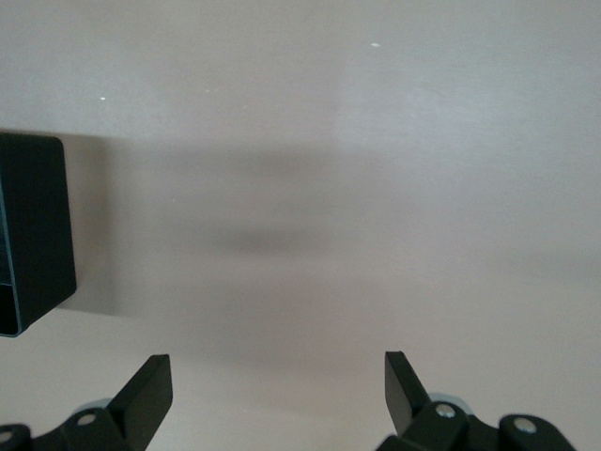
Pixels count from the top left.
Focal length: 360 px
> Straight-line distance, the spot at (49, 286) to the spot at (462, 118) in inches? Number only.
21.6
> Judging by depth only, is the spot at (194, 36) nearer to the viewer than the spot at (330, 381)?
Yes
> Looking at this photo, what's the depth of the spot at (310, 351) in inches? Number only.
19.4
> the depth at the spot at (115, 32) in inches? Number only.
16.9
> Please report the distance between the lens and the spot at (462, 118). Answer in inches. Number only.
15.6
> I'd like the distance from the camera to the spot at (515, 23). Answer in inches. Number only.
14.4
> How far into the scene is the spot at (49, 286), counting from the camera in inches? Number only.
18.6
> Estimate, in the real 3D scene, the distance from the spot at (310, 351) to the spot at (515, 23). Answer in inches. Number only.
17.7
